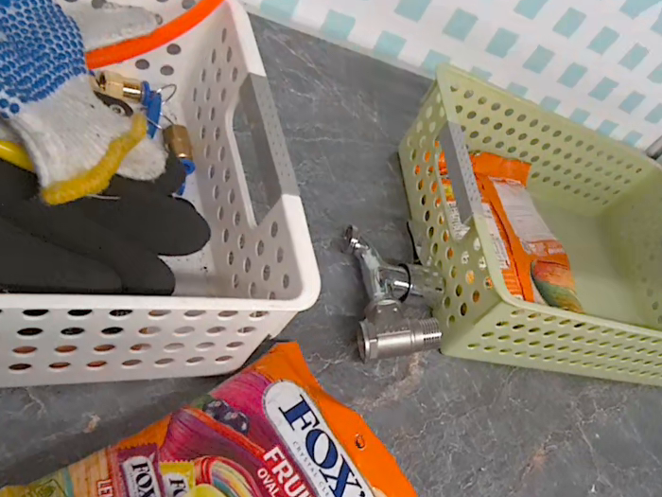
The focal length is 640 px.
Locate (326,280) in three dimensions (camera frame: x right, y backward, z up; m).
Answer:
(0.000, -0.436, -0.022)

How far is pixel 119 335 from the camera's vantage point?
0.290 meters

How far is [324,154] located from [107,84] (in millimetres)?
159

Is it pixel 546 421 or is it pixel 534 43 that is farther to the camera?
pixel 534 43

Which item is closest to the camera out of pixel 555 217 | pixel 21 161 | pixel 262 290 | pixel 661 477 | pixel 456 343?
pixel 21 161

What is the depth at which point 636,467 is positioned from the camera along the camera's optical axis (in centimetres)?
47.6

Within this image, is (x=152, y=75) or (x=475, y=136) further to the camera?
(x=475, y=136)

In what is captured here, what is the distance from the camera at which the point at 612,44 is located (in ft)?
2.397

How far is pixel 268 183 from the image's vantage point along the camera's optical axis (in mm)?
352

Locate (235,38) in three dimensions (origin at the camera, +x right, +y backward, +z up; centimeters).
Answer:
(-5.1, -39.3, 11.2)

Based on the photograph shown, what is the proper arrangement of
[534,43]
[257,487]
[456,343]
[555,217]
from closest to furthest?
1. [257,487]
2. [456,343]
3. [555,217]
4. [534,43]

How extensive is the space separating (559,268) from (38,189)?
1.321ft

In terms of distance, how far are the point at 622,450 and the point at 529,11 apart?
1.413 feet

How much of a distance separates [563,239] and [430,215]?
0.630 feet

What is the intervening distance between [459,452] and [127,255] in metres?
0.238

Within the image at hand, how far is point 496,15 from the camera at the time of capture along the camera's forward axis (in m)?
0.667

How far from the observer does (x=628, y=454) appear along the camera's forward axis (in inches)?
18.87

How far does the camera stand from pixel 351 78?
1.909ft

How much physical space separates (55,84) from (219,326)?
0.390 ft

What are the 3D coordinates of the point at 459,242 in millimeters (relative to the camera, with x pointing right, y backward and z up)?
(93, -444, 3)

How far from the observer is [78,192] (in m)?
0.276

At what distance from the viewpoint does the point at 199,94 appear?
43.1 cm

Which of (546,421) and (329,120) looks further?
(329,120)
